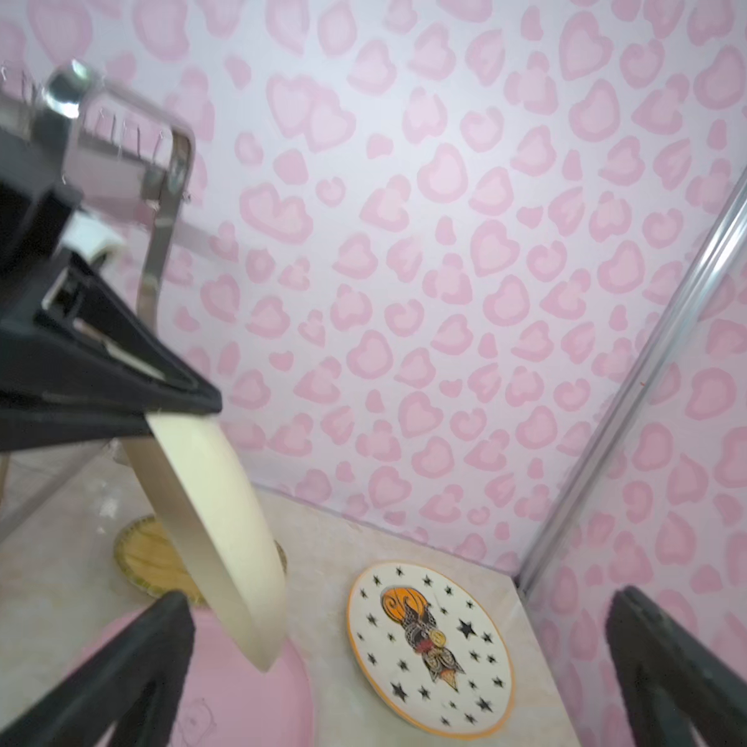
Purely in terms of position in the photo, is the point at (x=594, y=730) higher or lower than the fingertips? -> The point at (x=594, y=730) is lower in the photo.
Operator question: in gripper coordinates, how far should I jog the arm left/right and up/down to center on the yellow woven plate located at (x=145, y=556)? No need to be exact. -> Go 26 cm to the left and 26 cm down.
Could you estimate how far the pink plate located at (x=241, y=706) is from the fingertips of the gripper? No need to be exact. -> 38 cm away.
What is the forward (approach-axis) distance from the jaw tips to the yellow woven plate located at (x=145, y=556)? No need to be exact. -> Looks like 24 cm.
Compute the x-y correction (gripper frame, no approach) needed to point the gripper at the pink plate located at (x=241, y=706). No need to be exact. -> The alignment correction needed for the pink plate located at (x=241, y=706) in gripper coordinates is 14 cm to the left and 32 cm down.
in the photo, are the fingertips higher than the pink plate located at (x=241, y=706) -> Yes.
